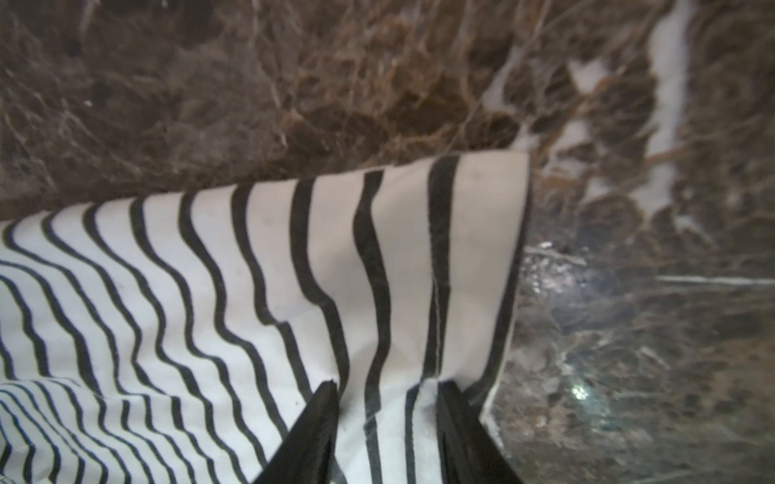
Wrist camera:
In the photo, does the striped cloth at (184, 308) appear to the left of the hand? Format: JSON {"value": true}
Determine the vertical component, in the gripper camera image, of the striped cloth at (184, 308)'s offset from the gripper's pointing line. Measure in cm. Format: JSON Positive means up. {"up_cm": 2.4}
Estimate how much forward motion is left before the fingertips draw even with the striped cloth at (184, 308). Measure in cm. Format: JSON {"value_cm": 1.4}
